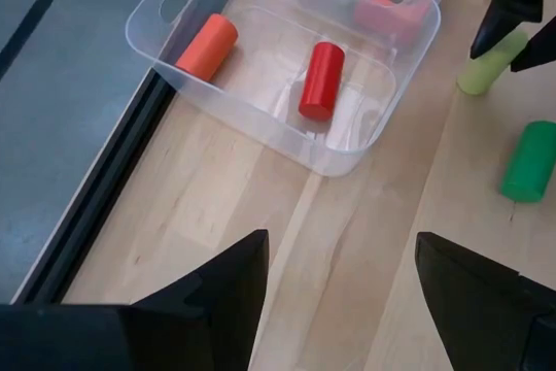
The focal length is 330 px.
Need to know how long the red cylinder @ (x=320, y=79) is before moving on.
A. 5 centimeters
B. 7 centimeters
B.

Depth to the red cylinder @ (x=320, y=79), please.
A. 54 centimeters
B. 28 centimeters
B.

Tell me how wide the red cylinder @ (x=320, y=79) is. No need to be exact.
3 centimeters

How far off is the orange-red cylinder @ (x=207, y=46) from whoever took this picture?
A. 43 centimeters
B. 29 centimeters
B.

